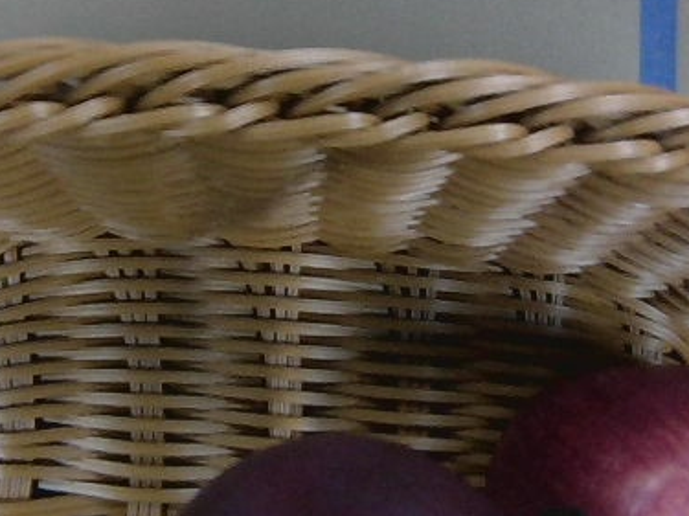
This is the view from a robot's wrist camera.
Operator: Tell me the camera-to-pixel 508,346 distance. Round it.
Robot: Somewhere near 0.21 meters.
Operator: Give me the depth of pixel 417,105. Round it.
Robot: Looks like 0.15 meters.
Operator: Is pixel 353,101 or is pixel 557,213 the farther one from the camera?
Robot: Pixel 557,213 is further.
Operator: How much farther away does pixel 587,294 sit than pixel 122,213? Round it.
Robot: by 0.03 meters
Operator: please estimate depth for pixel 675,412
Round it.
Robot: That's 0.17 meters.
